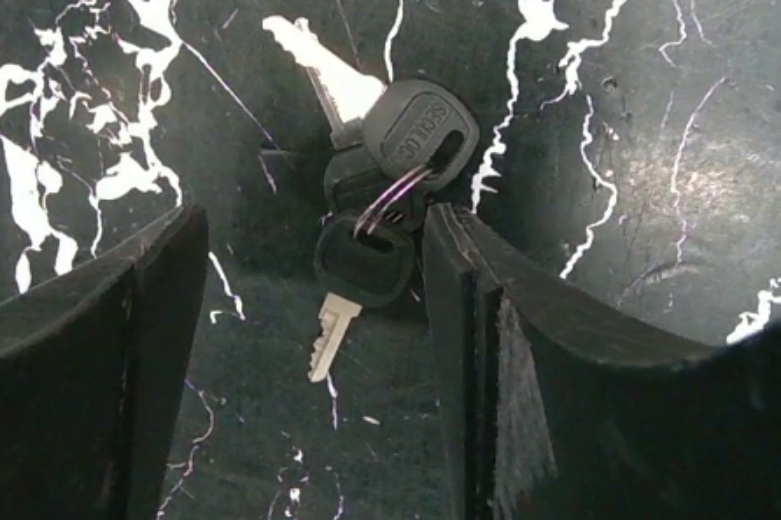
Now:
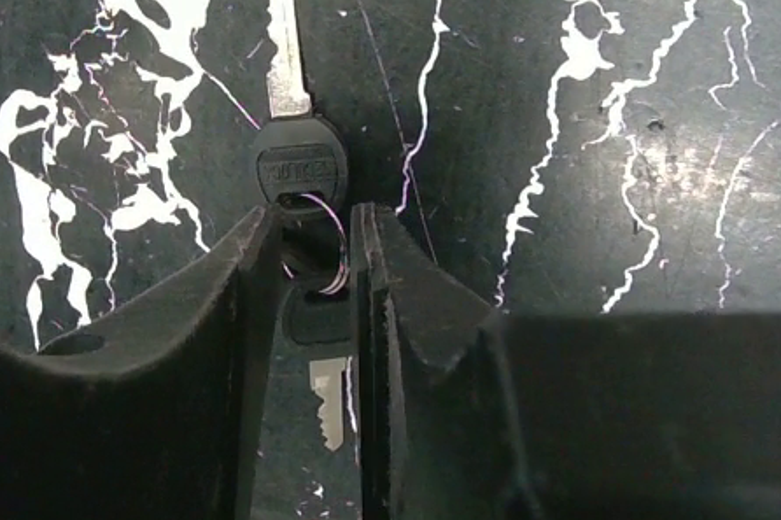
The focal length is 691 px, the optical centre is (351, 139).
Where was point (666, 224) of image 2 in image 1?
[623, 180]
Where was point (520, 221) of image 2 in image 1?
[485, 181]
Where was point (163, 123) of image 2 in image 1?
[144, 93]
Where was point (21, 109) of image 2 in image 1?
[10, 83]
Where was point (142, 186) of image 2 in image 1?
[125, 156]
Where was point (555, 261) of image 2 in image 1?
[519, 220]
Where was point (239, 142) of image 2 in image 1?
[216, 110]
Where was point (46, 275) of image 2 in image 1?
[34, 246]
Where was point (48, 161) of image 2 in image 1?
[35, 134]
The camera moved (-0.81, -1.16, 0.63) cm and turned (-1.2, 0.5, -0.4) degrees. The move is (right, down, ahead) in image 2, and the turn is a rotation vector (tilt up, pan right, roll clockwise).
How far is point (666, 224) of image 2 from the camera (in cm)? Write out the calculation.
In image 1: (623, 180)
Lens distortion: small
With the camera's turn undone = (623, 180) rotated by (1.2, -0.5, 0.4) degrees = (616, 167)
Disparity in y = 167 − 224 = -57 px
Pixels from centre = 167 − 139 = 28 px
Depth = (focal length × move down − pixels from centre × move ahead) / disparity = (691 × (-1.16) − 28 × 0.63) / (-57) = (-801.56 − 17.64) / (-57) = -819.2 / (-57) = 14.4 cm
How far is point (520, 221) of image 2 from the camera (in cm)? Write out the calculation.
In image 1: (485, 181)
Lens distortion: small
With the camera's turn undone = (485, 181) rotated by (1.2, -0.5, 0.4) degrees = (478, 167)
Disparity in y = 167 − 221 = -54 px
Pixels from centre = 167 − 139 = 28 px
Depth = (focal length × move down − pixels from centre × move ahead) / disparity = (691 × (-1.16) − 28 × 0.63) / (-54) = (-801.56 − 17.64) / (-54) = -819.2 / (-54) = 15.2 cm
